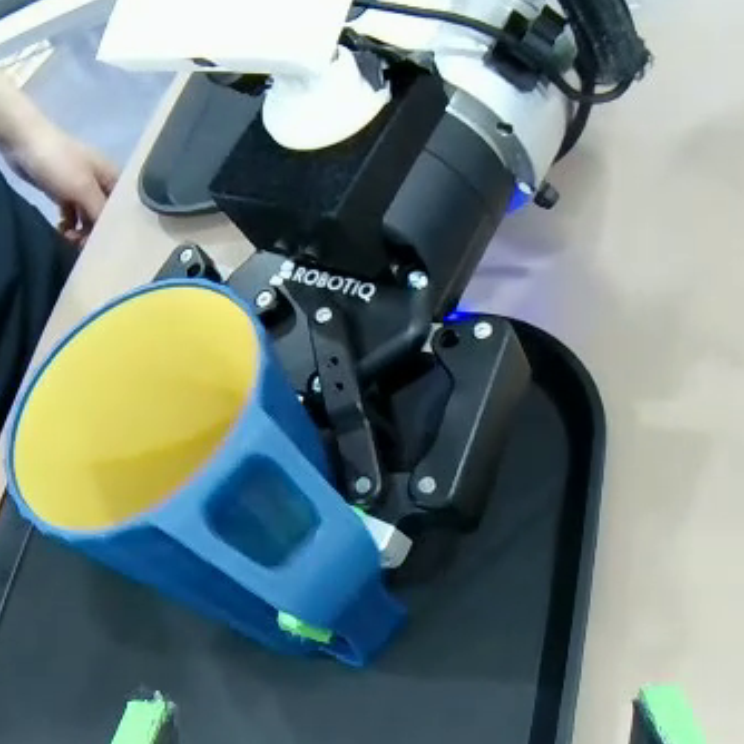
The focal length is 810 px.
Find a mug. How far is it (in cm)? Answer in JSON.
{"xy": [190, 493], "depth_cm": 17.8}
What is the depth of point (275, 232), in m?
0.234
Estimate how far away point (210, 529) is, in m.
0.184
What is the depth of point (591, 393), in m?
0.281
